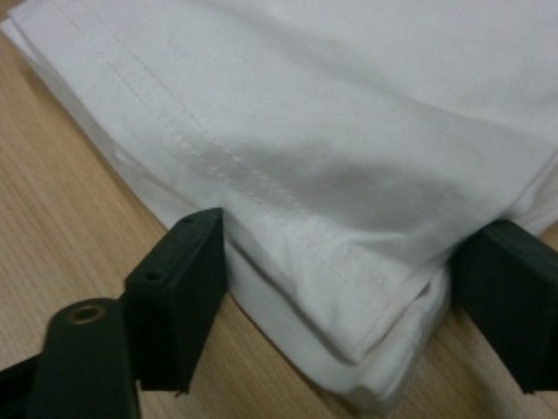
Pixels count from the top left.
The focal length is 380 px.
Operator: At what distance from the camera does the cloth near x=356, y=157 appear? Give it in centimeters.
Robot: 8.2
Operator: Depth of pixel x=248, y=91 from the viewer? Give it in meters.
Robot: 0.094
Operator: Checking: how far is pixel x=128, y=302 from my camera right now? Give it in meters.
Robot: 0.065
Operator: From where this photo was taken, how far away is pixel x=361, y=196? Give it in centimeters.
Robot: 8.4
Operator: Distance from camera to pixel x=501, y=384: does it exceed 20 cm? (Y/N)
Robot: N.
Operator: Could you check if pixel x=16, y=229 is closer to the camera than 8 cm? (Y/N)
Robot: N.
